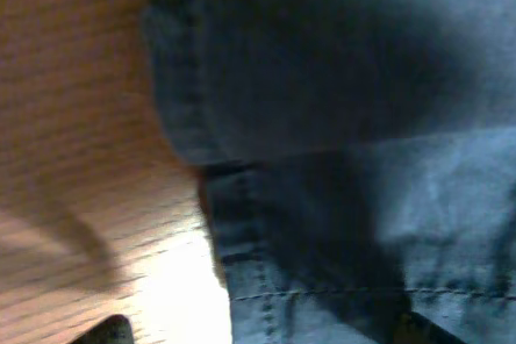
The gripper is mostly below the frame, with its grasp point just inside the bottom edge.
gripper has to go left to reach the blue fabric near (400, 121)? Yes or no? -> No
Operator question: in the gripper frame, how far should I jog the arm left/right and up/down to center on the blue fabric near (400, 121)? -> 0.036 m right, 0.047 m up
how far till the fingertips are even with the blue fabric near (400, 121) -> About 0.028 m
